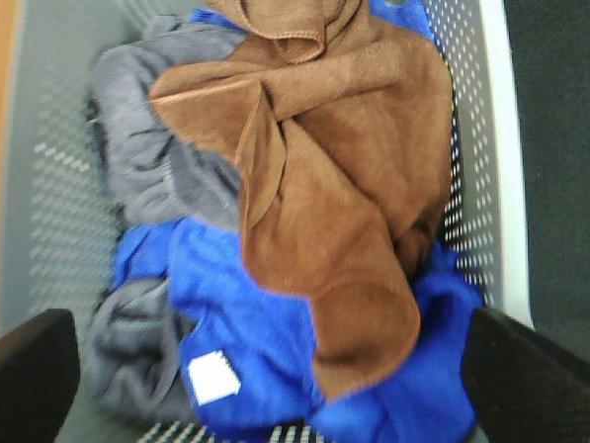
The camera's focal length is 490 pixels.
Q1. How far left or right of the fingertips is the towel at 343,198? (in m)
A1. 0.048m right

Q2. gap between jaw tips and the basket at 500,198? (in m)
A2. 0.159m

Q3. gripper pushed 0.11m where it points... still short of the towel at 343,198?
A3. yes

